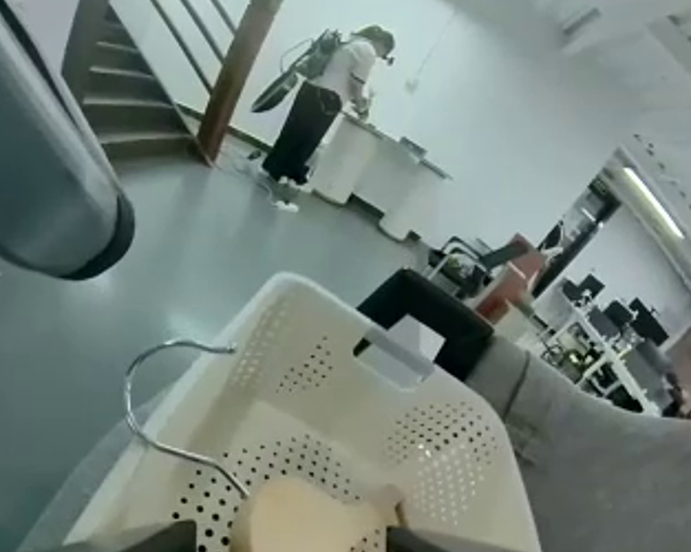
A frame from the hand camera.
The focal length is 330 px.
far object point (566, 341) vs the dotted basket floor at pixel (442, 420)	Point (566, 341)
sensor-to-point (400, 140) distance	11ft
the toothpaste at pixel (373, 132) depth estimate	Toothpaste not found
